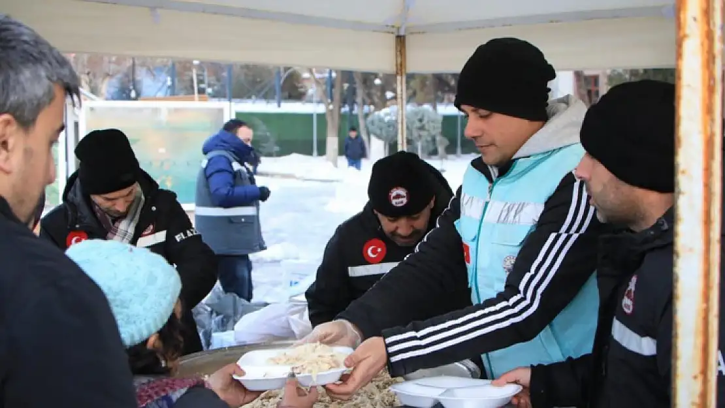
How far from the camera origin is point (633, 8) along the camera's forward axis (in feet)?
10.4

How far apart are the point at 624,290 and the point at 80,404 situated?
1.07 meters

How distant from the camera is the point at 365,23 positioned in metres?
3.57

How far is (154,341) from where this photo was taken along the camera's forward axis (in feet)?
4.27

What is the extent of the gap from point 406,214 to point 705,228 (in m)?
1.67

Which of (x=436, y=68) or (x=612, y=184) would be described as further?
(x=436, y=68)

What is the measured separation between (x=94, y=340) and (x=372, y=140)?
758 inches

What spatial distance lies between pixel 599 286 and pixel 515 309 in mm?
249

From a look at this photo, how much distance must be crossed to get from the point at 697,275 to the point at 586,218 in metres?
0.72

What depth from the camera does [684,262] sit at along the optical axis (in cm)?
102

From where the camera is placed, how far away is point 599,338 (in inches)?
60.1

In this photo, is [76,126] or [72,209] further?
[76,126]

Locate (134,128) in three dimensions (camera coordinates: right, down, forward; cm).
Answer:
(-243, -80, 744)

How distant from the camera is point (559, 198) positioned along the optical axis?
5.68 feet

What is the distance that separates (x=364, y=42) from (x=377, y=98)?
18058mm

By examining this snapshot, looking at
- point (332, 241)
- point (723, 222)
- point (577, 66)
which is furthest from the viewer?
point (577, 66)

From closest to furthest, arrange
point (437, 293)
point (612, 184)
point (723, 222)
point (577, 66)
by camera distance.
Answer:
point (723, 222), point (612, 184), point (437, 293), point (577, 66)

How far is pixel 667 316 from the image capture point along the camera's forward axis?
1262 millimetres

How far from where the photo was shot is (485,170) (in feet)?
6.41

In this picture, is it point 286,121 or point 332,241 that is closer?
point 332,241

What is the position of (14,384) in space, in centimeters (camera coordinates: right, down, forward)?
(-40, 20, 79)

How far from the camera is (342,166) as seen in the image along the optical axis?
19.9 meters

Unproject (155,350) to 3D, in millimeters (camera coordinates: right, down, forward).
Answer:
(-383, 271, 1294)
